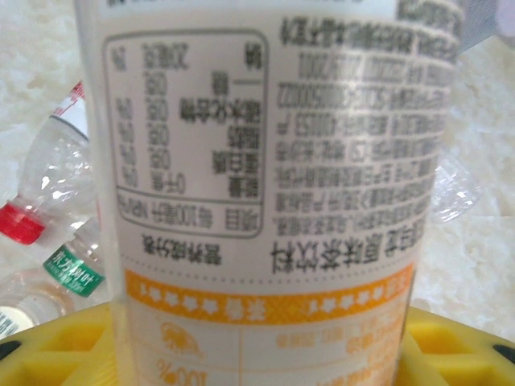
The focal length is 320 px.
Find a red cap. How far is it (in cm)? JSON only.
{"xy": [20, 225], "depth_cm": 22.1}
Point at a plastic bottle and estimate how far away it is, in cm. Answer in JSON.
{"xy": [56, 182], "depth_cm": 24.1}
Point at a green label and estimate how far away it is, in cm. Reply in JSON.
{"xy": [68, 269], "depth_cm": 21.8}
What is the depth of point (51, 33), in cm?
29.0
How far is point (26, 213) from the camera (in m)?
0.225
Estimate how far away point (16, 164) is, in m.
0.263
